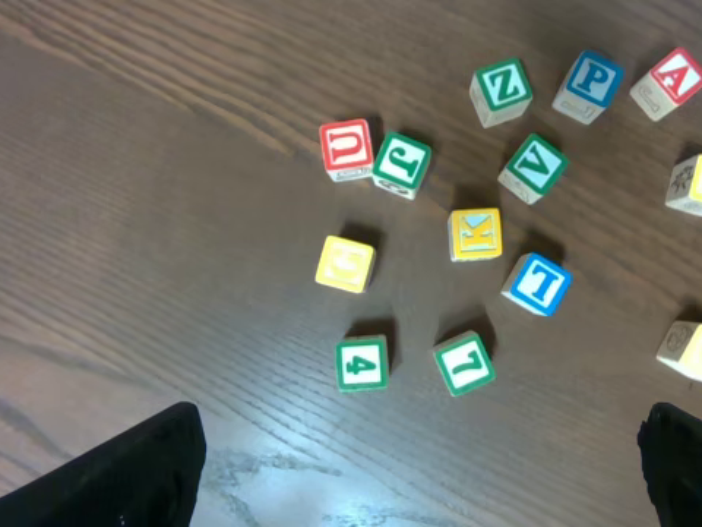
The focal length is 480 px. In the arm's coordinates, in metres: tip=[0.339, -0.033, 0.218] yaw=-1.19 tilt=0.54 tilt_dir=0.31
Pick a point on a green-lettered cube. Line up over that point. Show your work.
Green-lettered cube: at (361, 353)
Where the gripper would land: (403, 342)
Gap right in the picture ≈ -0.026 m
Gap up in the picture ≈ -0.005 m
Picture right, in the arm's axes = (cos(yaw), sin(yaw)) = (cos(-1.19), sin(-1.19)) = (0.372, -0.928)
Picture up, in the arm's axes = (-sin(yaw), cos(yaw)) = (0.928, 0.372)
Move = gap right × picture right + gap up × picture up = -0.026 × (0.372, -0.928) + (-0.005) × (0.928, 0.372) = (-0.014, 0.022) m
New position = tip + move = (0.339, -0.033) + (-0.014, 0.022) = (0.325, -0.011) m
Length of the move = √((-0.014)² + 0.022²) = 0.026 m
Lined up before moving (within 0.02 m)? 0.026 ≥ 0.02, so no
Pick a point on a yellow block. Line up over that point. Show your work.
Yellow block: at (345, 262)
Where the gripper would land: (403, 342)
Gap right in the picture ≈ -0.037 m
Gap up in the picture ≈ 0.051 m
Picture right, in the arm's axes = (cos(yaw), sin(yaw)) = (cos(-1.19), sin(-1.19)) = (0.372, -0.928)
Picture up, in the arm's axes = (-sin(yaw), cos(yaw)) = (0.928, 0.372)
Move = gap right × picture right + gap up × picture up = -0.037 × (0.372, -0.928) + 0.051 × (0.928, 0.372) = (0.034, 0.053) m
New position = tip + move = (0.339, -0.033) + (0.034, 0.053) = (0.373, 0.020) m
Length of the move = √(0.034² + 0.053²) = 0.063 m
Lined up before moving (within 0.02 m)? 0.063 ≥ 0.02, so no
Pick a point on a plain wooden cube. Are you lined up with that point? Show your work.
Plain wooden cube: at (696, 352)
Where the gripper would land: (403, 342)
Gap right in the picture ≈ 0.182 m
Gap up in the picture ≈ -0.002 m
Picture right, in the arm's axes = (cos(yaw), sin(yaw)) = (cos(-1.19), sin(-1.19)) = (0.372, -0.928)
Picture up, in the arm's axes = (-sin(yaw), cos(yaw)) = (0.928, 0.372)
Move = gap right × picture right + gap up × picture up = 0.182 × (0.372, -0.928) + (-0.002) × (0.928, 0.372) = (0.066, -0.170) m
New position = tip + move = (0.339, -0.033) + (0.066, -0.170) = (0.405, -0.203) m
Length of the move = √(0.066² + (-0.170)²) = 0.182 m
Lined up (within 0.02 m)? 0.182 ≥ 0.02, so no
